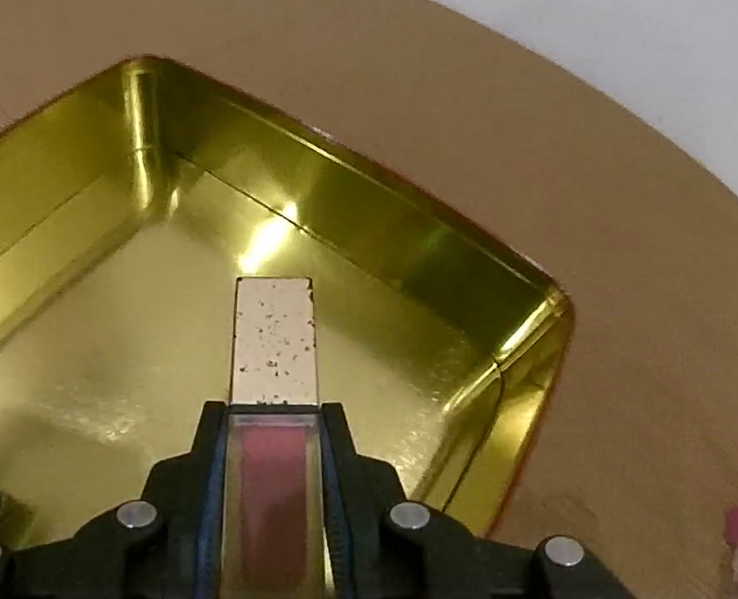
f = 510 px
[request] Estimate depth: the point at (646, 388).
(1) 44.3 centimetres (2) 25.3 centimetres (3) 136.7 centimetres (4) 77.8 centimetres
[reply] 2
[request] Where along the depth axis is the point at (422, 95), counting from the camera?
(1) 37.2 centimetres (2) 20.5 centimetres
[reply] 1
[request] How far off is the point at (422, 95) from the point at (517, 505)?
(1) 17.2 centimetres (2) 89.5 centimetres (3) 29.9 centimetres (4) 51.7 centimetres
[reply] 3
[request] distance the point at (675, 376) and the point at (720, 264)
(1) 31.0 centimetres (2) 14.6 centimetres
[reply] 2
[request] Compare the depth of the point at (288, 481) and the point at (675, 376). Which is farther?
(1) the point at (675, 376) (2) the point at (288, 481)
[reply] 1
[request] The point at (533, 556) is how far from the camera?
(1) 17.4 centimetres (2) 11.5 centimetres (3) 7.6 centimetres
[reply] 3
